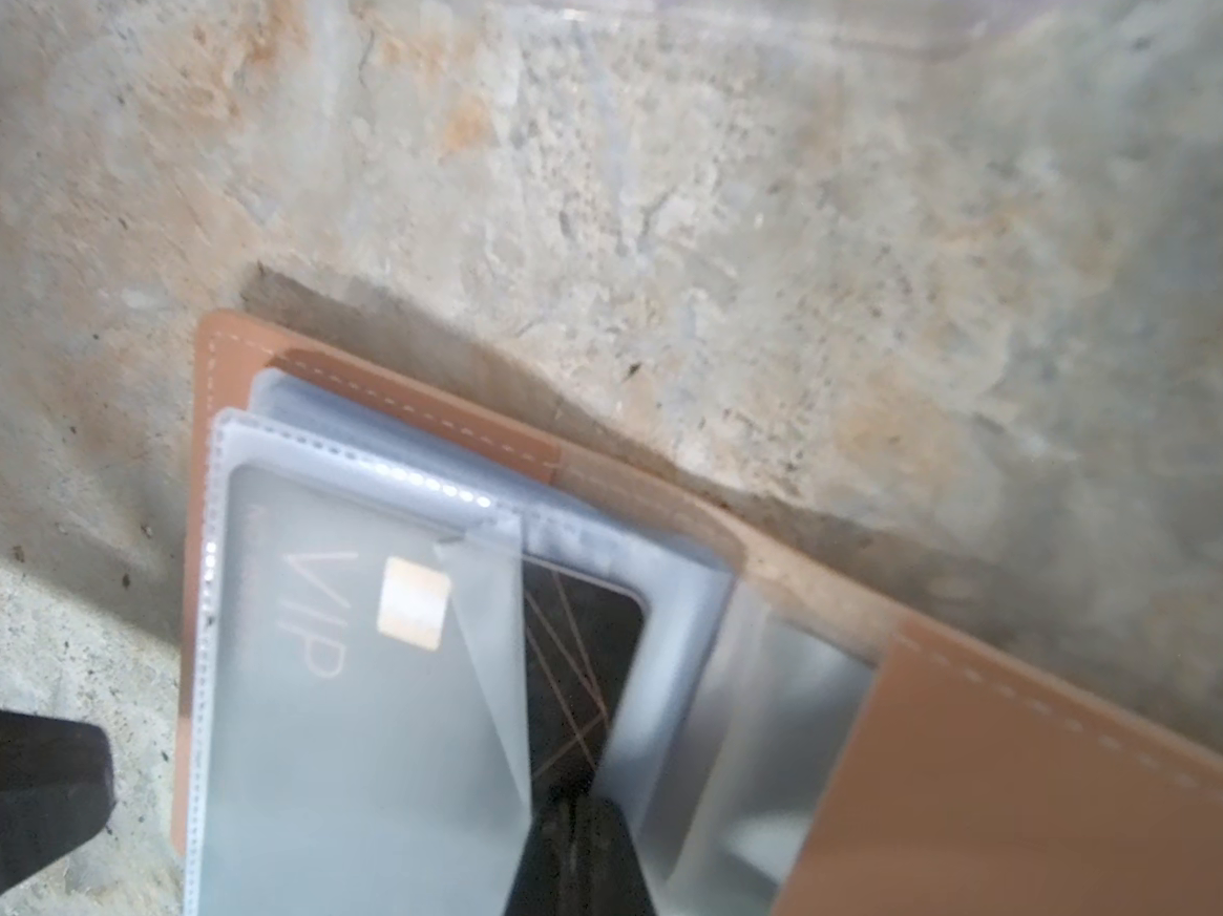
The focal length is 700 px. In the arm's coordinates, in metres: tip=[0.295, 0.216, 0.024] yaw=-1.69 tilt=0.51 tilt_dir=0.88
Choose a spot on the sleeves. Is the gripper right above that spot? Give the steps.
Sleeves: pixel (339, 772)
Where the gripper would land: (599, 796)
Gap right in the picture ≈ -0.044 m
Gap up in the picture ≈ -0.005 m (as if seen from straight overhead; perspective puts the point's pixel above the landing spot)
Picture right, in the arm's axes = (cos(yaw), sin(yaw)) = (cos(-1.69), sin(-1.69)) = (-0.119, -0.993)
Picture up, in the arm's axes = (-sin(yaw), cos(yaw)) = (0.993, -0.119)
Move = gap right * picture right + gap up * picture up = -0.044 * (-0.119, -0.993) + (-0.005) * (0.993, -0.119) = (0.000, 0.044) m
Target = tip + move = (0.295, 0.216) + (0.000, 0.044) = (0.295, 0.260) m
Distance to move = sqrt(0.000^2 + 0.044^2) = 0.044 m
Lined up (within 0.02 m)? 0.044 >= 0.02, so no
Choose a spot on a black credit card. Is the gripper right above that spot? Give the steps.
Black credit card: pixel (575, 636)
Where the gripper would land: (599, 796)
Gap right in the picture ≈ -0.002 m
Gap up in the picture ≈ 0.025 m
Picture right, in the arm's axes = (cos(yaw), sin(yaw)) = (cos(-1.69), sin(-1.69)) = (-0.119, -0.993)
Picture up, in the arm's axes = (-sin(yaw), cos(yaw)) = (0.993, -0.119)
Move = gap right * picture right + gap up * picture up = -0.002 * (-0.119, -0.993) + 0.025 * (0.993, -0.119) = (0.025, -0.001) m
Target = tip + move = (0.295, 0.216) + (0.025, -0.001) = (0.320, 0.215) m
Distance to move = sqrt(0.025^2 + (-0.001)^2) = 0.025 m
Lined up (within 0.02 m)? 0.025 >= 0.02, so no
